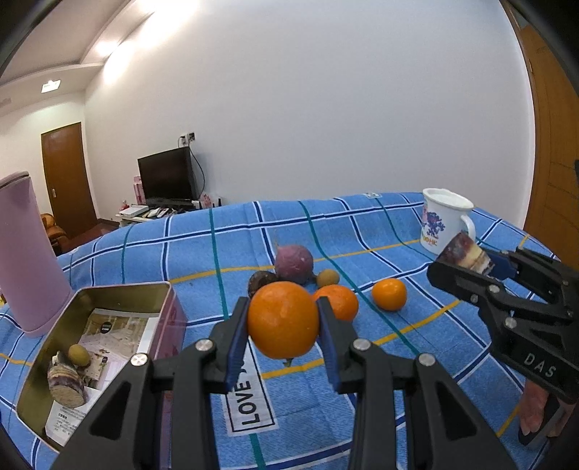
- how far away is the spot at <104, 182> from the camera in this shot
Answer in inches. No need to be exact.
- 98 in
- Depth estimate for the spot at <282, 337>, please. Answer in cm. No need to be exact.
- 9 cm
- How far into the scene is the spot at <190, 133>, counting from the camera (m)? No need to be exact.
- 1.52 m
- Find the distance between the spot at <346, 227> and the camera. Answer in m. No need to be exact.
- 0.36 m
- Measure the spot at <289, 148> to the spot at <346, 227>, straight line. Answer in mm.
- 1105 mm
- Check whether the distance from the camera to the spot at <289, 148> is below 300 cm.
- Yes
